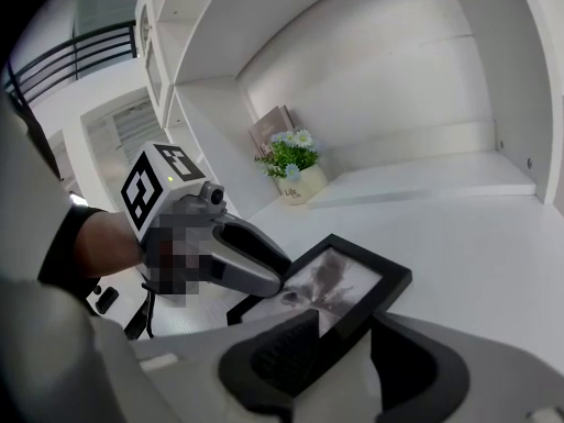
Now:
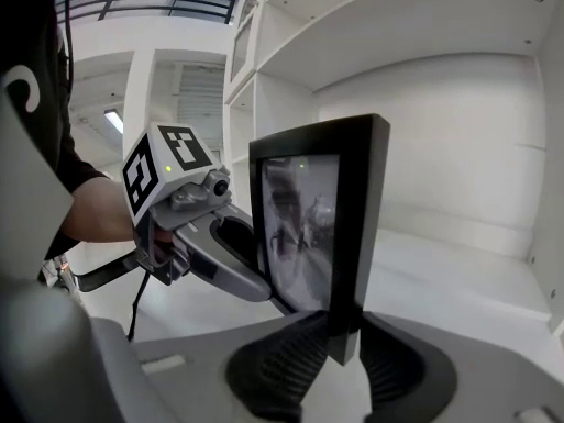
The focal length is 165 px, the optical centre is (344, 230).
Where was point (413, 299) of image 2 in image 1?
[383, 216]
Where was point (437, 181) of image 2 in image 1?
[380, 105]
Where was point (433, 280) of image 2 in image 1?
[400, 193]
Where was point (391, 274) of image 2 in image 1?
[359, 204]
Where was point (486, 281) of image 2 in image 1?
[457, 176]
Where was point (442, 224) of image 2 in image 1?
[402, 144]
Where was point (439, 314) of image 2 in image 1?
[411, 220]
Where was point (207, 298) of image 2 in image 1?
[207, 294]
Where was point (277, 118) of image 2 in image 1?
[211, 116]
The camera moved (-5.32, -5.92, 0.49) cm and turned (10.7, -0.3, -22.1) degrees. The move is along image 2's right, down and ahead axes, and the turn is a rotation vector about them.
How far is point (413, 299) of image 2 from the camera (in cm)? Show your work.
In image 1: (383, 216)
Lens distortion: too large to triangulate
Estimated depth: about 23.3 cm
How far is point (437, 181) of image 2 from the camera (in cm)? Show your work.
In image 1: (380, 105)
Lens distortion: too large to triangulate
Estimated depth: about 39.2 cm
